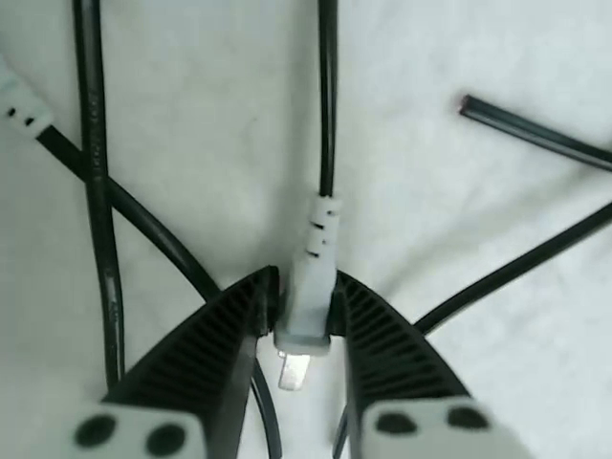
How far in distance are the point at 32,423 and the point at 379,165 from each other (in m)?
0.142

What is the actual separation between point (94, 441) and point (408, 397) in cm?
5.4

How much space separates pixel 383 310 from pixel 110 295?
2.99 inches

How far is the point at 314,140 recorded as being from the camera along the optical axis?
0.347 ft

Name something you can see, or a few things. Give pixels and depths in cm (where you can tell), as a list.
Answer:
- gripped plug (311, 259): 11.2 cm
- black cords (97, 191)

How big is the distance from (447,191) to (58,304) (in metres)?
0.113

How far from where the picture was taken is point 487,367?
13.4 cm

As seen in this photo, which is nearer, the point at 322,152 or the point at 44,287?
the point at 322,152

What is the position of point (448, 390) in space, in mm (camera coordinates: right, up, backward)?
(25, -30, -81)

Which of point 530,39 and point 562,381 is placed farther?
point 562,381

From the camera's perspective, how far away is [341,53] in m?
0.098

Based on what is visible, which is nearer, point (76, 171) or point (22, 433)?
point (76, 171)

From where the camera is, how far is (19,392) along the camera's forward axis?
0.456ft

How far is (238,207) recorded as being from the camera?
4.45 inches

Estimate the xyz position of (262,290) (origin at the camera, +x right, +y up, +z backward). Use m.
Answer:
(-0.013, -0.016, -0.112)

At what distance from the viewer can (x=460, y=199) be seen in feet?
0.367

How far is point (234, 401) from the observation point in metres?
0.091

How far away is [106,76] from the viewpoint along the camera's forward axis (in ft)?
0.328
